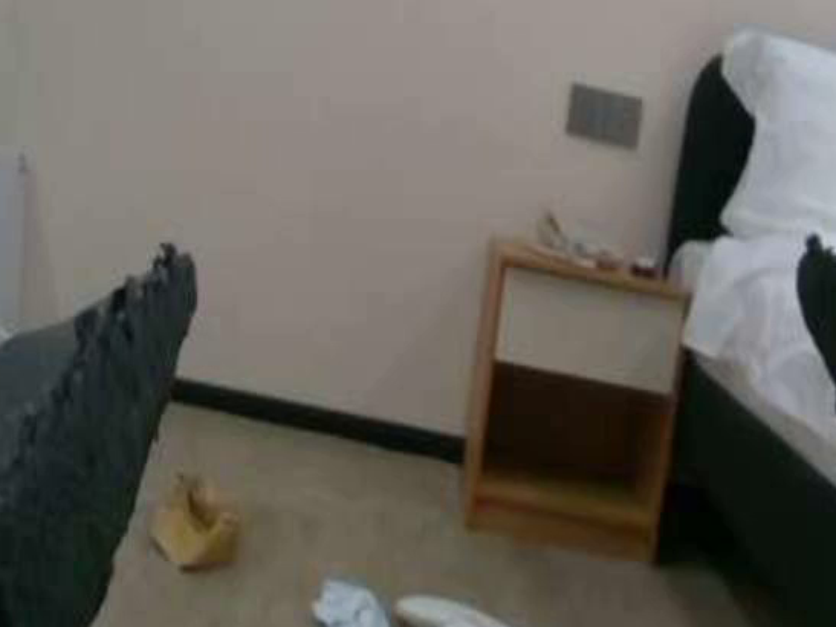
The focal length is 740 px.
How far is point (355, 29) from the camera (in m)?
1.71
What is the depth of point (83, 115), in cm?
171.7
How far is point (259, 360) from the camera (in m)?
1.78
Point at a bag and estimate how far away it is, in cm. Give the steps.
Pixel: (193, 523)
Opposite edges: (163, 499), (227, 563)
Apparent size = √((227 - 163)² + (563 - 499)²) = 91 px
Real size ≈ 14.5 cm
Distance from the camera = focal length · real size / apparent size = 740 · 14.5 / 91 = 117.9 cm
